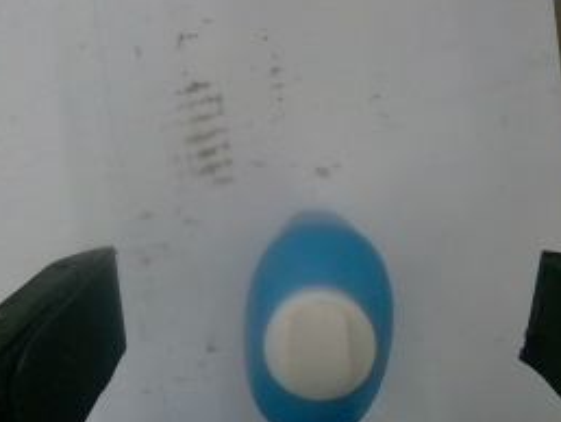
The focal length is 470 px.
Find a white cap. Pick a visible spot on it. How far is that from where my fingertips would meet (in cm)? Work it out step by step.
Where the fingertips would meet: at (319, 264), depth ≈ 11.2 cm
White cap: at (320, 342), depth ≈ 13.3 cm
Ahead = object depth − fingertip depth = 13.3 − 11.2 = 2.1 cm
Right of the fingertips ≈ 0.2 cm
Down from the fingertips ≈ 2.3 cm
Distance = √(ahead² + right² + down²) = √(2.1² + 0.2² + 2.3²) = 3.1 cm
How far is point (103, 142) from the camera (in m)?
0.328
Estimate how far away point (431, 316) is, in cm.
31.9
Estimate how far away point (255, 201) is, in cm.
32.3
